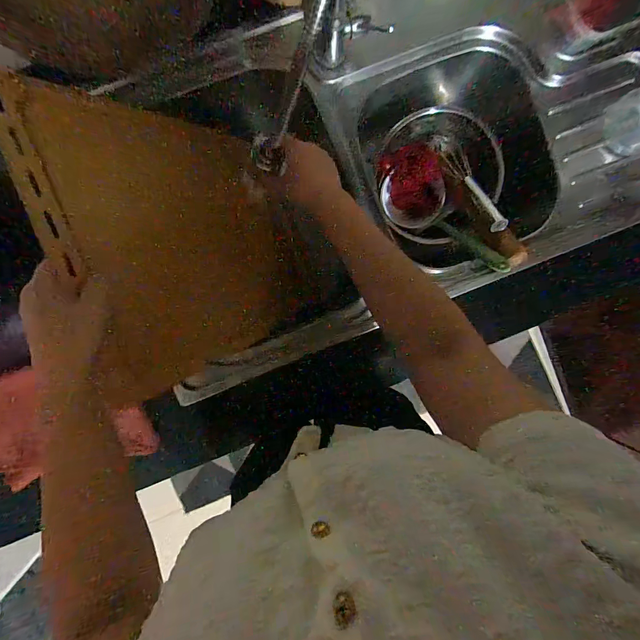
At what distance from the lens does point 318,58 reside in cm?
49.3

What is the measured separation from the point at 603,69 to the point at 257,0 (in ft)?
1.687

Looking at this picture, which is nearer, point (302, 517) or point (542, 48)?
point (302, 517)

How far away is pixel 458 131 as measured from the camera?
58.5 centimetres

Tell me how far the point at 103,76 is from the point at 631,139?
0.753 m

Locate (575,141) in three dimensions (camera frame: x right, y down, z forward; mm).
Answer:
(386, -269, 527)

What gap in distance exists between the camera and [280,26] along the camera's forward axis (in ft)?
1.547

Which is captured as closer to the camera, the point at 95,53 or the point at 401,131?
the point at 95,53

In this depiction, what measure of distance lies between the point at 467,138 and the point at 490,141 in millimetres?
37

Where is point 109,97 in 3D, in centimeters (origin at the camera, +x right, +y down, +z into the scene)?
(-26.6, -28.1, 44.1)

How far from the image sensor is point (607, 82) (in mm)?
537

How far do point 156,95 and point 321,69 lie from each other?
23.0cm

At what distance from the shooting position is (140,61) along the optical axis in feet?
1.416

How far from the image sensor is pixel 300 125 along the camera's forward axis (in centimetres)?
51.4

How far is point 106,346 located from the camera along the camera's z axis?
1.580 feet

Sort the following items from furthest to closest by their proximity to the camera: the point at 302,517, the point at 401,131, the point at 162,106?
the point at 401,131, the point at 162,106, the point at 302,517

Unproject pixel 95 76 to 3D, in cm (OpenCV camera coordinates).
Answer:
(-27.2, -29.5, 42.2)

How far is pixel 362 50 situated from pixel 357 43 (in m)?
0.012

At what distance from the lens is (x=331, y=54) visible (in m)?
0.495

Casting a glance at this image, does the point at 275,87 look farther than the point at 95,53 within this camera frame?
Yes

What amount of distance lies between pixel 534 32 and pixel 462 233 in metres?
0.316

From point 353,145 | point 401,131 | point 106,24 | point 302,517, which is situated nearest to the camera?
point 302,517

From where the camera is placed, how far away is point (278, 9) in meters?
0.465
